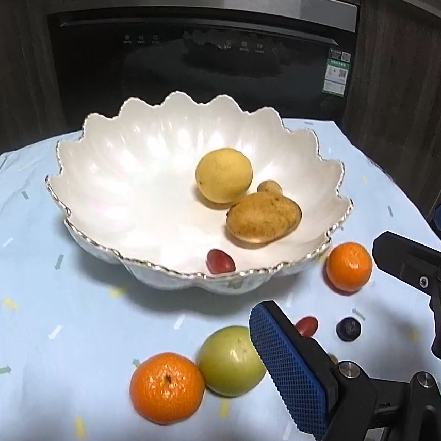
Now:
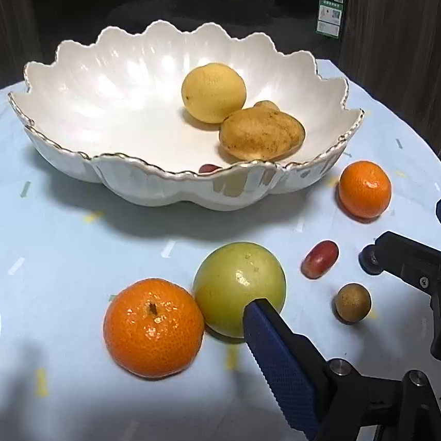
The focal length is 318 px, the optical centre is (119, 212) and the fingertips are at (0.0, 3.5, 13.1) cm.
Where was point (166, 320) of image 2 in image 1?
[177, 386]
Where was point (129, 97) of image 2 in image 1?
[149, 170]
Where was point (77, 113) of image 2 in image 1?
[103, 189]
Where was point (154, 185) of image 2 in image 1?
[172, 281]
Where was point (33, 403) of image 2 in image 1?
out of view
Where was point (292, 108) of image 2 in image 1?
[292, 187]
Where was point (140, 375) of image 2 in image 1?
[157, 422]
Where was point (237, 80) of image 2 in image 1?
[244, 166]
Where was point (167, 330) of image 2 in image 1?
[178, 393]
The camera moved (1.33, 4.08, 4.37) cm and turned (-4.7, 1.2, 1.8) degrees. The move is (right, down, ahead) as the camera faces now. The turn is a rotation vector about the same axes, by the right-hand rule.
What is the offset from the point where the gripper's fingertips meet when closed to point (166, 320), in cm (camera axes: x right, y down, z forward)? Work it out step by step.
Same point in image 1: (177, 386)
Lens distortion: too large to triangulate
Estimated depth: about 12.6 cm
Right of the camera: about 2.0 cm
Down from the camera: about 4.5 cm
Offset = (right, down, depth) - fingertips = (2.0, 4.5, 12.6) - (0.0, 3.5, 13.1) = (2.0, 1.0, -0.5) cm
Between the fingers? yes
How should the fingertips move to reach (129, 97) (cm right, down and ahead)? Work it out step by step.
Same point in image 1: (149, 170)
Lens distortion: too large to triangulate
Estimated depth: about 31.6 cm
Right of the camera: about 1.1 cm
Down from the camera: about -12.1 cm
Offset = (right, down, depth) - fingertips = (1.1, -12.1, 31.6) - (0.0, 3.5, 13.1) = (1.1, -15.6, 18.5) cm
Between the fingers? no
